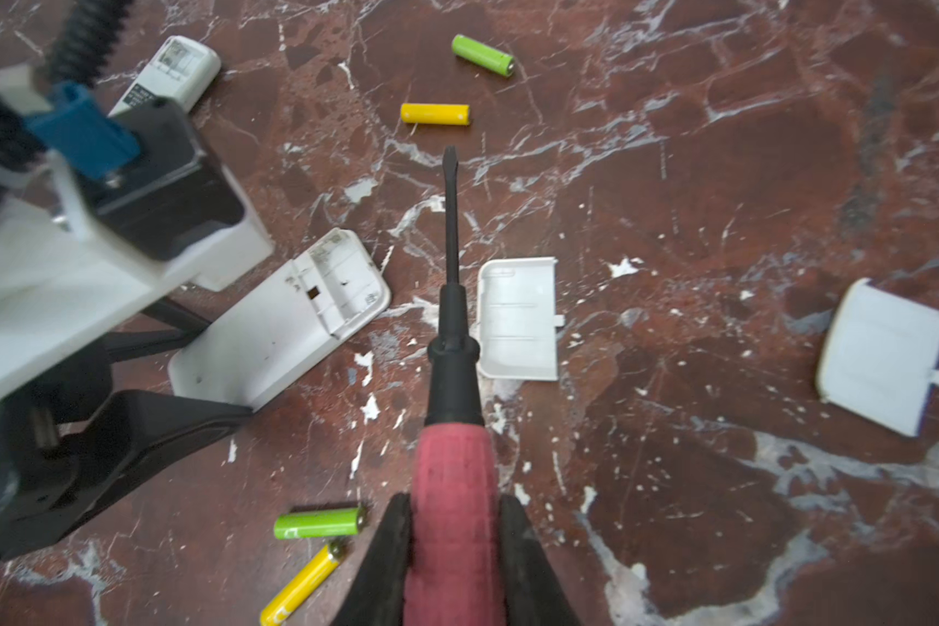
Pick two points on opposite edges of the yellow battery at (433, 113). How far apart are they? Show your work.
True size ≈ 4.4 cm
Opposite edges: (400, 113), (469, 115)
Apparent size = √((469 - 400)² + (115 - 113)²) = 69 px
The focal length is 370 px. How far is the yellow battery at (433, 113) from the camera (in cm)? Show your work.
Distance from the camera = focal length · true size / apparent size = 370 · 4.4 / 69 = 23.6 cm
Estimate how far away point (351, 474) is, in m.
0.185
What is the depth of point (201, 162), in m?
0.099
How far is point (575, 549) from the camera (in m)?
0.154
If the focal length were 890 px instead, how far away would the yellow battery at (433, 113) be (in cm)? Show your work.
Distance from the camera = focal length · true size / apparent size = 890 · 4.4 / 69 = 56.8 cm
